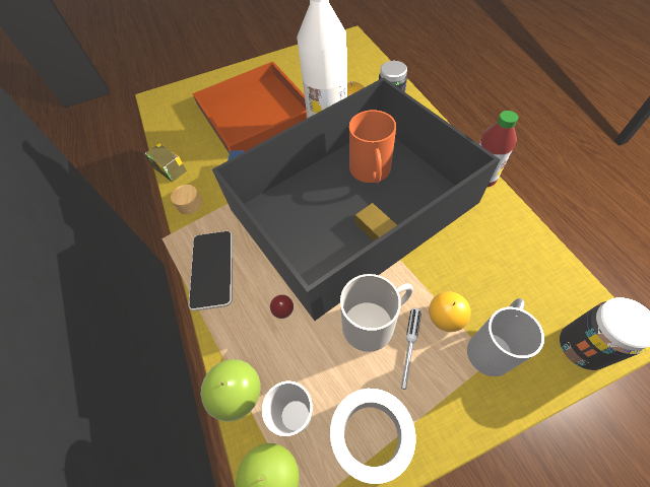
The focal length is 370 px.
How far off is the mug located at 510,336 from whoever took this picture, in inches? 22.1
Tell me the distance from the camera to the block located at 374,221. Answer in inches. 26.8
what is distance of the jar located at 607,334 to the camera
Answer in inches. 18.7
